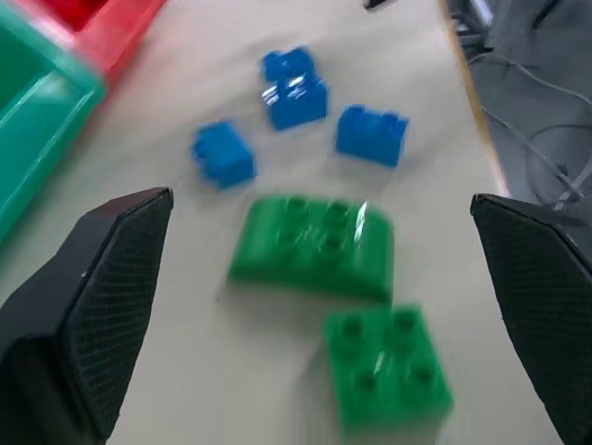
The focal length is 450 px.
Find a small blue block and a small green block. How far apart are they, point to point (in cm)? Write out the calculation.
Small blue block: at (370, 136), depth ≈ 21.8 cm
Small green block: at (315, 244), depth ≈ 16.8 cm
Gap in the image plane ≈ 5.5 cm
Depth gap = 21.8 - 16.8 = 5.0 cm
Straight-line distance = √(gap in the image plane² + depth gap²) = √(5.5² + 5.0²) = 7.4 cm
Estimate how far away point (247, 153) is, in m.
0.21
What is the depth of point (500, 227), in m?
0.09
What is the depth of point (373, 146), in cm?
22.2
